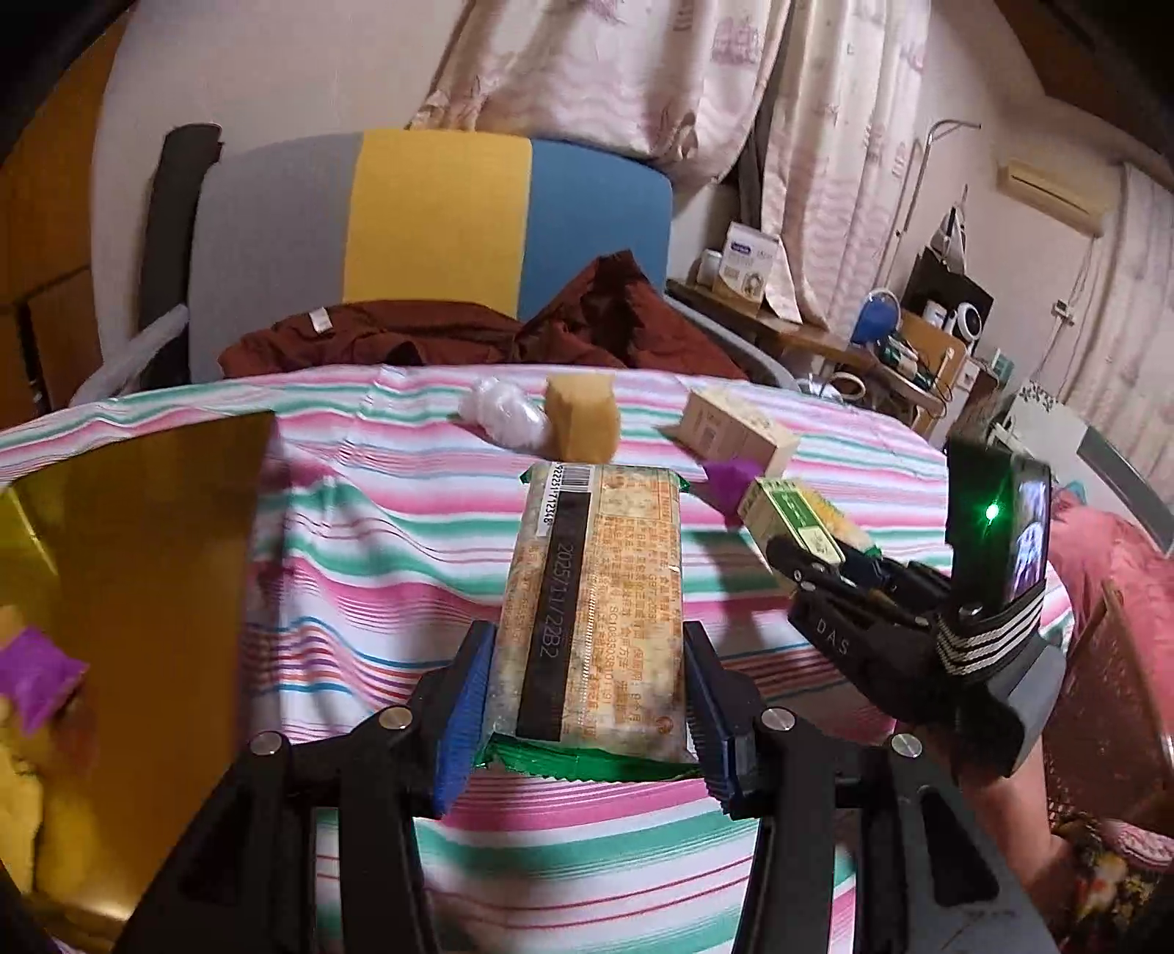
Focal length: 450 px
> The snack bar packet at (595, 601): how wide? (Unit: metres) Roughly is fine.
0.05 metres
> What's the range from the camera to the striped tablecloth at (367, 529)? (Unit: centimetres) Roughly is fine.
22 centimetres
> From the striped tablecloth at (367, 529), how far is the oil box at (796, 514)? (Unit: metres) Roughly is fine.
0.24 metres
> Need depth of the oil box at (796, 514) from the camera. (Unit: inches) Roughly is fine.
10 inches
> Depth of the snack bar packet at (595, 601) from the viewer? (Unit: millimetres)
117 millimetres
